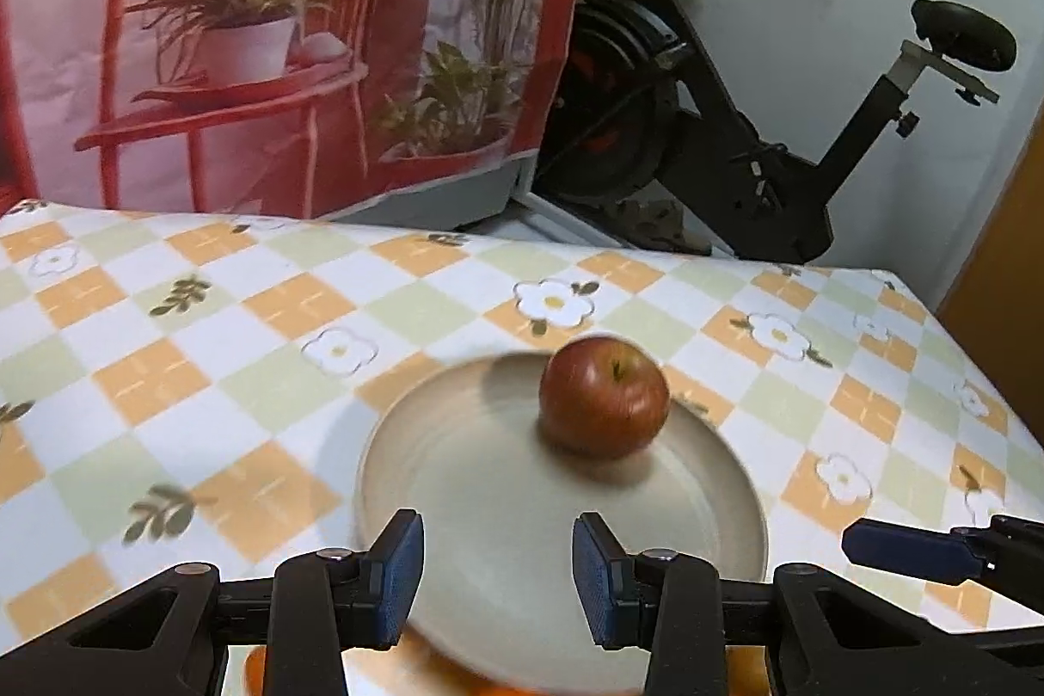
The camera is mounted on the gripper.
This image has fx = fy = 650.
Does the brownish-red apple have a width above 3 cm?

yes

If the brownish-red apple near 604,396 marks the destination, how far should the beige plate near 457,451 travel left/right, up/down and forward/back as the camera sees it?

right by 7.2 cm / up by 2.8 cm / back by 1.7 cm

